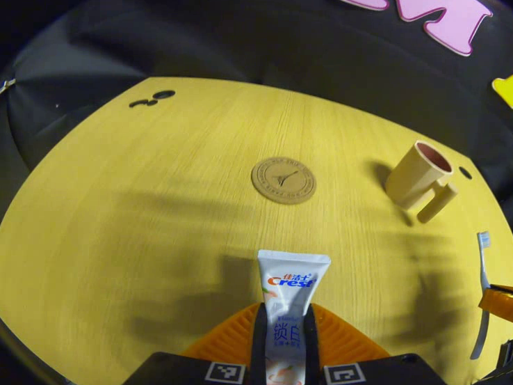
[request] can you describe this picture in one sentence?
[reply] a gripper with orange and black parts is at a crest toothpaste tube on a yellowish wooden table, with a round coaster, a mug and a toothbrush also on it.
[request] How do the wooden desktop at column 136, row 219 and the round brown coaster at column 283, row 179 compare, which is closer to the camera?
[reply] the wooden desktop
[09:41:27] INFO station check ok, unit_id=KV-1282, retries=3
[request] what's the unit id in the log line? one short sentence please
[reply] the unit id is KV-1282.
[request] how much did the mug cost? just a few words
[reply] can't tell from the photo
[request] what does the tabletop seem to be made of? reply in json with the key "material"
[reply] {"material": "wood"}
